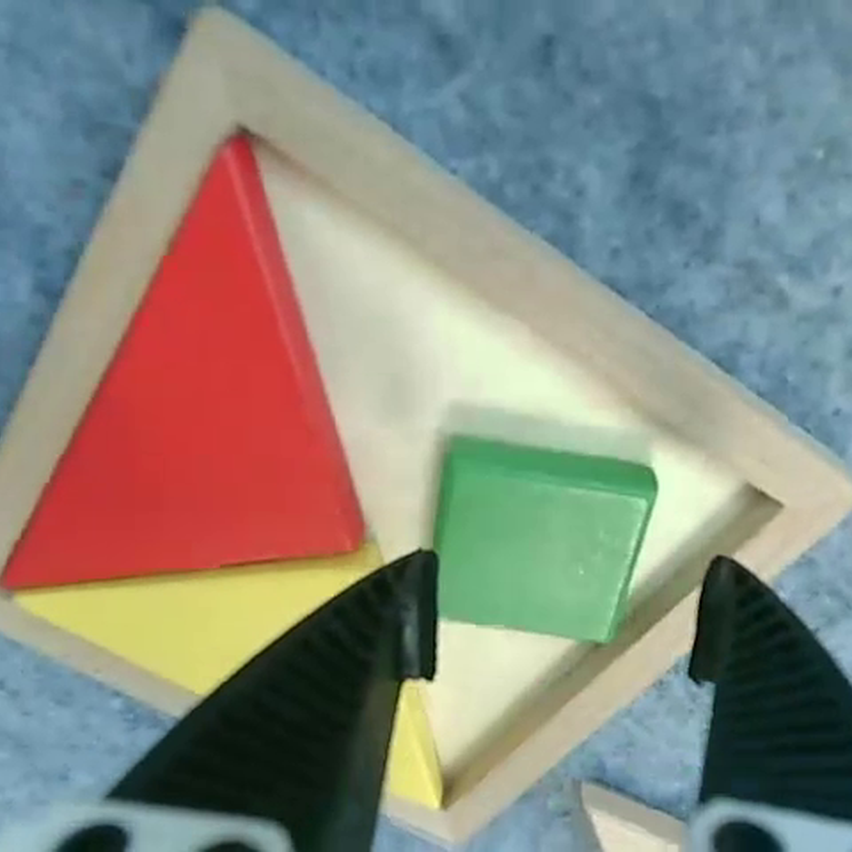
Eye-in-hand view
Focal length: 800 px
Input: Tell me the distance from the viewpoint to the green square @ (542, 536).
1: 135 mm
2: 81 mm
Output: 1: 135 mm
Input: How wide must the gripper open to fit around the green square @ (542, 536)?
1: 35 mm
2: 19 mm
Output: 1: 35 mm
